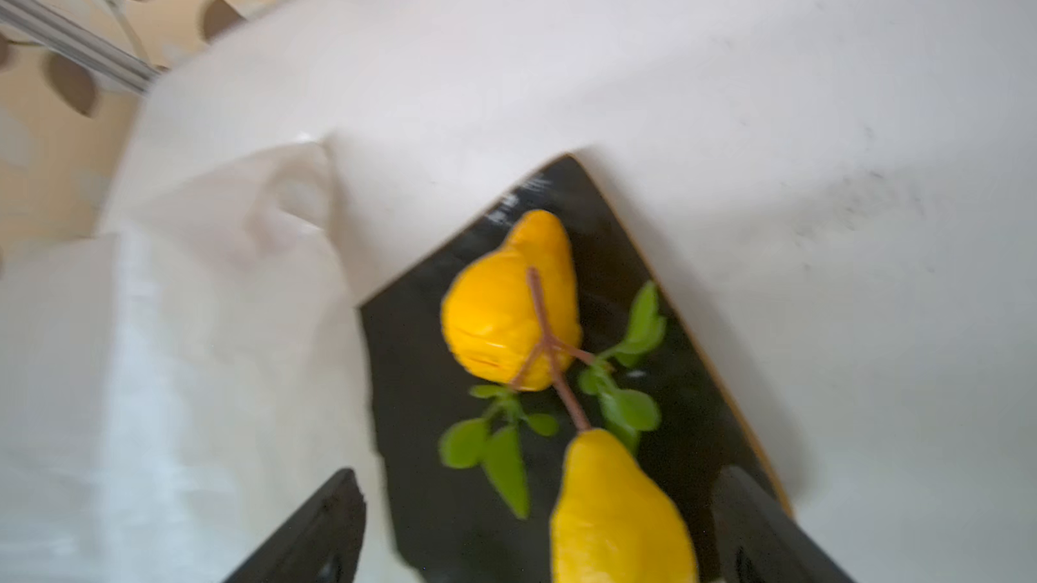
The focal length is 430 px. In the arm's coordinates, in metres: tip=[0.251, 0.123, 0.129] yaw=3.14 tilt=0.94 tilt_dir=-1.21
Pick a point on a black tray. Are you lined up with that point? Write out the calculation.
Black tray: pixel (478, 553)
Going straight down, the gripper lands at: (618, 477)
Error right in the image: about -0.087 m
Error up in the image: about -0.037 m
Image right, in the arm's axes = (cos(yaw), sin(yaw)) = (cos(3.14), sin(3.14)) = (-1.000, 0.002)
Image up, in the arm's axes = (-sin(yaw), cos(yaw)) = (-0.002, -1.000)
Move = error right * image right + error up * image up = -0.087 * (-1.000, 0.002) + (-0.037) * (-0.002, -1.000) = (0.087, 0.037) m
Target = tip + move = (0.251, 0.123) + (0.087, 0.037) = (0.338, 0.160) m
Length of the move = sqrt(0.087^2 + 0.037^2) = 0.095 m
Lined up (within 0.02 m)? 0.095 >= 0.02, so no
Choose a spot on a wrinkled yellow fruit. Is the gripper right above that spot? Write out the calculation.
Wrinkled yellow fruit: pixel (491, 327)
Going straight down, the gripper lands at: (618, 477)
Error right in the image: about -0.049 m
Error up in the image: about 0.054 m
Image right, in the arm's axes = (cos(yaw), sin(yaw)) = (cos(3.14), sin(3.14)) = (-1.000, 0.002)
Image up, in the arm's axes = (-sin(yaw), cos(yaw)) = (-0.002, -1.000)
Move = error right * image right + error up * image up = -0.049 * (-1.000, 0.002) + 0.054 * (-0.002, -1.000) = (0.049, -0.054) m
Target = tip + move = (0.251, 0.123) + (0.049, -0.054) = (0.300, 0.069) m
Length of the move = sqrt(0.049^2 + (-0.054)^2) = 0.073 m
Lined up (within 0.02 m)? 0.073 >= 0.02, so no
